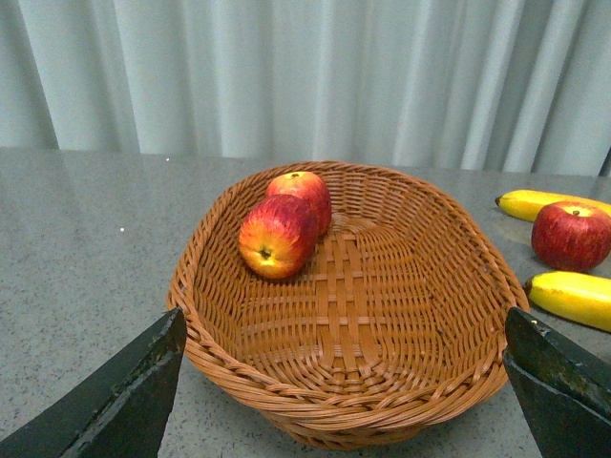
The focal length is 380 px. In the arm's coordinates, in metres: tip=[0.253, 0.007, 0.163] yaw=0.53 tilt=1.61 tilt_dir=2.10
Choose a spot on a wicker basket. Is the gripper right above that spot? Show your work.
Wicker basket: pixel (368, 348)
Where the gripper would land: below the picture
Gap right in the picture ≈ 0.041 m
Gap up in the picture ≈ 0.124 m
Picture right, in the arm's axes = (cos(yaw), sin(yaw)) = (cos(0.53), sin(0.53)) = (0.863, 0.506)
Picture up, in the arm's axes = (-sin(yaw), cos(yaw)) = (-0.506, 0.863)
Move = gap right × picture right + gap up × picture up = 0.041 × (0.863, 0.506) + 0.124 × (-0.506, 0.863) = (-0.027, 0.128) m
Target = tip + move = (0.253, 0.007) + (-0.027, 0.128) = (0.226, 0.135) m
Length of the move = √((-0.027)² + 0.128²) = 0.131 m
Lined up (within 0.02 m)? 0.131 ≥ 0.02, so no
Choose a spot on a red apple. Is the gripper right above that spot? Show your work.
Red apple: pixel (304, 185)
Where the gripper would land: below the picture
Gap right in the picture ≈ -0.007 m
Gap up in the picture ≈ 0.267 m
Picture right, in the arm's axes = (cos(yaw), sin(yaw)) = (cos(0.53), sin(0.53)) = (0.863, 0.506)
Picture up, in the arm's axes = (-sin(yaw), cos(yaw)) = (-0.506, 0.863)
Move = gap right × picture right + gap up × picture up = -0.007 × (0.863, 0.506) + 0.267 × (-0.506, 0.863) = (-0.141, 0.227) m
Target = tip + move = (0.253, 0.007) + (-0.141, 0.227) = (0.112, 0.234) m
Length of the move = √((-0.141)² + 0.227²) = 0.267 m
Lined up (within 0.02 m)? 0.267 ≥ 0.02, so no
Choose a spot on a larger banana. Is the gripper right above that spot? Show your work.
Larger banana: pixel (576, 296)
Where the gripper would land: below the picture
Gap right in the picture ≈ 0.221 m
Gap up in the picture ≈ 0.173 m
Picture right, in the arm's axes = (cos(yaw), sin(yaw)) = (cos(0.53), sin(0.53)) = (0.863, 0.506)
Picture up, in the arm's axes = (-sin(yaw), cos(yaw)) = (-0.506, 0.863)
Move = gap right × picture right + gap up × picture up = 0.221 × (0.863, 0.506) + 0.173 × (-0.506, 0.863) = (0.103, 0.261) m
Target = tip + move = (0.253, 0.007) + (0.103, 0.261) = (0.356, 0.268) m
Length of the move = √(0.103² + 0.261²) = 0.281 m
Lined up (within 0.02 m)? 0.281 ≥ 0.02, so no
